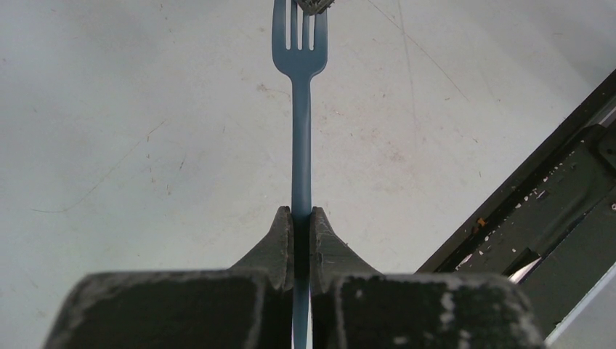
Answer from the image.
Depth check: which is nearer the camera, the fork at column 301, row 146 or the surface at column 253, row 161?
The fork at column 301, row 146.
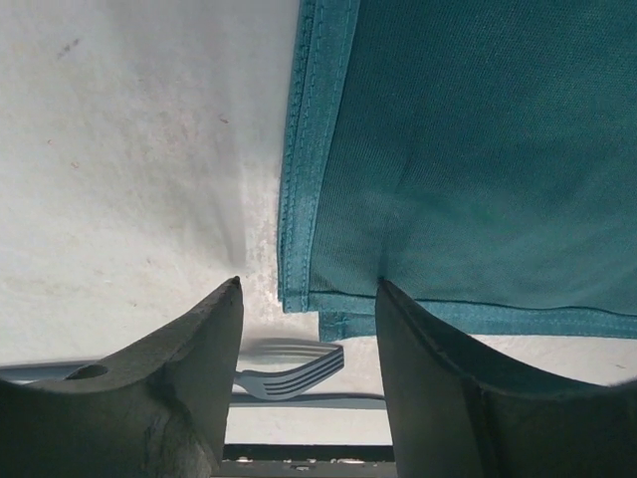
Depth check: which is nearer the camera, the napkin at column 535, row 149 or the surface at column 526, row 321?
The napkin at column 535, row 149.
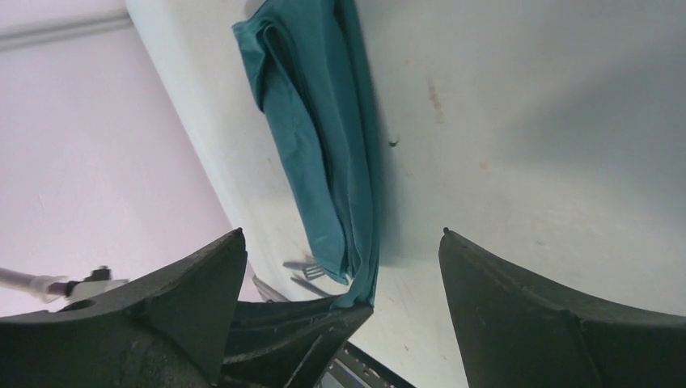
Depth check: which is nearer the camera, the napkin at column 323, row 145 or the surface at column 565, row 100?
The surface at column 565, row 100.
